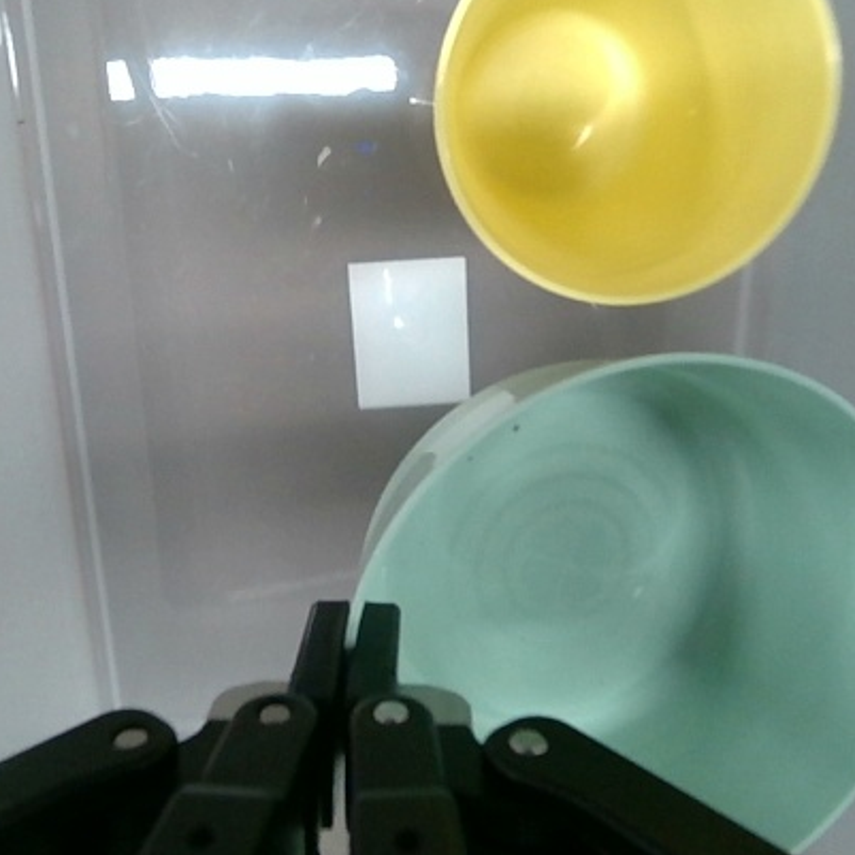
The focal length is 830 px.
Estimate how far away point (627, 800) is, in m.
0.10
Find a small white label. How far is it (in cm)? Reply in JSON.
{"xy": [414, 331], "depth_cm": 25.4}
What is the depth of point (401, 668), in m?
0.19
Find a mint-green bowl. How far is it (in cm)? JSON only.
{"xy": [674, 572], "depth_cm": 20.2}
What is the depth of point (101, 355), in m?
0.25
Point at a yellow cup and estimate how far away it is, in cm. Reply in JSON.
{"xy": [638, 84], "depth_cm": 23.1}
